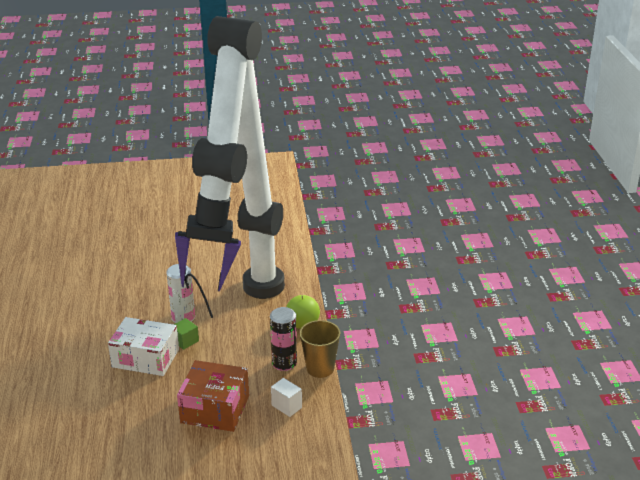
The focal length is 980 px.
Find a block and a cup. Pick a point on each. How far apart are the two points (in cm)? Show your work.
Block: pixel (286, 397), depth: about 191.3 cm
Cup: pixel (320, 347), depth: about 197.2 cm
Gap across the image: about 11.3 cm
Depth gap = 197.2 - 191.3 = 5.9 cm
Distance = sqrt(gap across the image^2 + depth gap^2) = sqrt(11.3^2 + 5.9^2) = 12.7 cm
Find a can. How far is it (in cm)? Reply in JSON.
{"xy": [283, 338], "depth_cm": 199.6}
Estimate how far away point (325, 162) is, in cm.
461.3
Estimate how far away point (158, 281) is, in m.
2.32
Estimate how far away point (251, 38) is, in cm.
185.5
